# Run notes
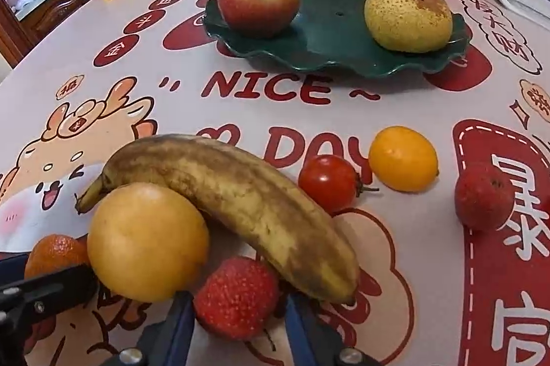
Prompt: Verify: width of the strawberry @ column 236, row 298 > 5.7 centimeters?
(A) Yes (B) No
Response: (B)

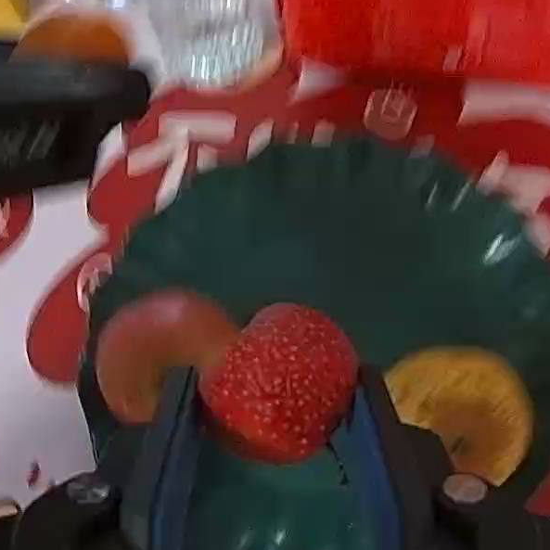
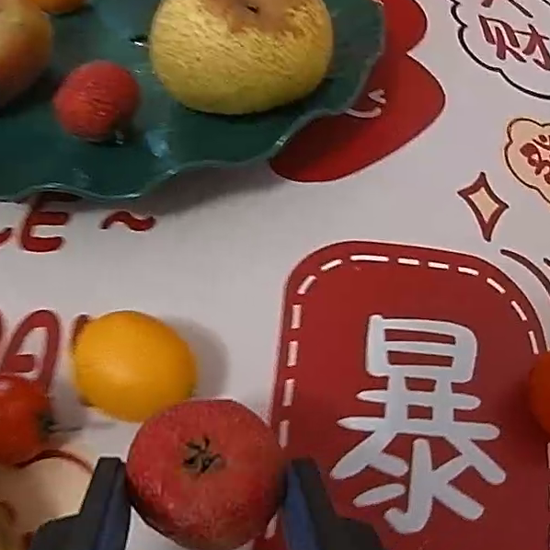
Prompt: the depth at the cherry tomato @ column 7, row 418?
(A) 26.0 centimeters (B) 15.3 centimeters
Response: (B)

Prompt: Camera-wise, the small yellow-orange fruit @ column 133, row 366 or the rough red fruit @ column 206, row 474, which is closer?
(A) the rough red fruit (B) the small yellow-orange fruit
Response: (A)

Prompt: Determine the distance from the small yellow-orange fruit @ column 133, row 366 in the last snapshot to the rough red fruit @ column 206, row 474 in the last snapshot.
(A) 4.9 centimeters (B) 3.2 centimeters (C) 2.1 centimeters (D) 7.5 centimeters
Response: (A)

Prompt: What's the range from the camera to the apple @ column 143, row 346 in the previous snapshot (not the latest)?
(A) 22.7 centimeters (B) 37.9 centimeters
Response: (A)

